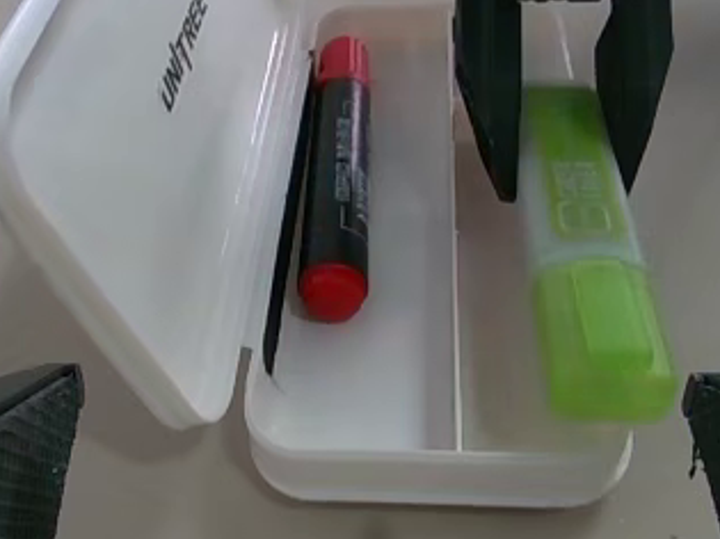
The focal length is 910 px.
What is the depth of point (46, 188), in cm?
14.0
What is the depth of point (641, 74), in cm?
22.6
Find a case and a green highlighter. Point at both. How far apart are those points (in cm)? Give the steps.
Case: at (136, 94), depth ≈ 18.1 cm
Green highlighter: at (604, 346), depth ≈ 18.5 cm
Gap in the image plane ≈ 10.8 cm
Depth gap = 18.5 - 18.1 = 0.4 cm
Distance = √(gap in the image plane² + depth gap²) = √(10.8² + 0.4²) = 10.8 cm
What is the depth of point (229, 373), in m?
0.195
